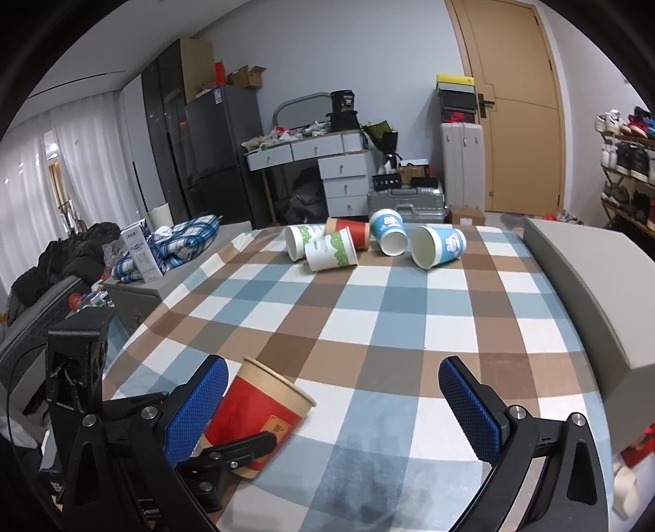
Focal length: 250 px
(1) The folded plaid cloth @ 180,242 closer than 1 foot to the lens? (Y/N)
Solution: N
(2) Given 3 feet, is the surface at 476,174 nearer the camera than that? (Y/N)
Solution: N
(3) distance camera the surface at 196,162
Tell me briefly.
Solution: Depth: 6.3 feet.
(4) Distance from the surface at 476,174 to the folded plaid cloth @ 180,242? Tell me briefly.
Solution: Somewhere around 5.4 feet.
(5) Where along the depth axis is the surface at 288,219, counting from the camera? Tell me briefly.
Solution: 6.7 feet or so.
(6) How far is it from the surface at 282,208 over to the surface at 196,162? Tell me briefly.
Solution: Approximately 3.3 feet.
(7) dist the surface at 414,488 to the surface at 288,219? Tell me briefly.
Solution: I get 6.8 feet.
